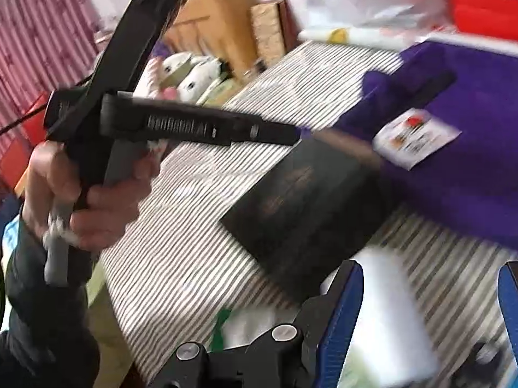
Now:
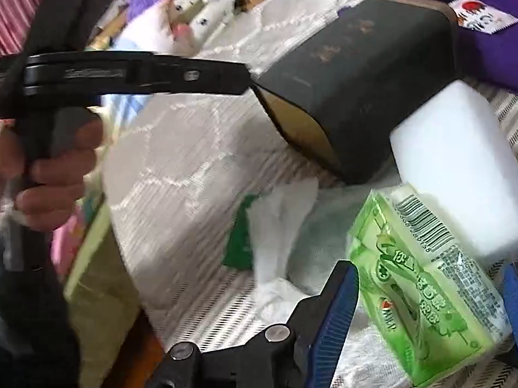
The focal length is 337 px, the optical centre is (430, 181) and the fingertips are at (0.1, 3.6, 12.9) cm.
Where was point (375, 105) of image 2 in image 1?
[313, 253]
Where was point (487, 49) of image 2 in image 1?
[417, 182]
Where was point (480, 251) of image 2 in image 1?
[379, 384]
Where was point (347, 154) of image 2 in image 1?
[292, 292]
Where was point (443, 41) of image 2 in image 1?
[373, 187]
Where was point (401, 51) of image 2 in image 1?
[335, 203]
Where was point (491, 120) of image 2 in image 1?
[396, 282]
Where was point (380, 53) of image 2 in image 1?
[317, 204]
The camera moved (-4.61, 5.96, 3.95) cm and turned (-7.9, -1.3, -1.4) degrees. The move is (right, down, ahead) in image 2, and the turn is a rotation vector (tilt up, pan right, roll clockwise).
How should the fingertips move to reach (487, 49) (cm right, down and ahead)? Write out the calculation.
Match in image 1: (417, 182)
Lens distortion: too large to triangulate
Depth by eye ≈ 21.3 cm
Right of the camera ≈ 3.8 cm
Down from the camera ≈ -8.9 cm
Offset = (right, down, depth) - fingertips = (3.8, -8.9, 21.3) - (0.1, 3.6, 12.9) = (3.7, -12.5, 8.4) cm
Between the fingers? no
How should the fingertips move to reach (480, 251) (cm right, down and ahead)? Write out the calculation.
Match in image 1: (379, 384)
Lens distortion: too large to triangulate
Depth by eye ≈ 13.2 cm
Right of the camera = (x - centre x) * depth / focal length = (480 - 430) * 13.2 / 337 = 2.0 cm
Down from the camera = (y - centre y) * depth / focal length = (251 - 181) * 13.2 / 337 = 2.7 cm
Offset = (right, down, depth) - fingertips = (2.0, 2.7, 13.2) - (0.1, 3.6, 12.9) = (1.9, -0.9, 0.3) cm
Between the fingers? yes
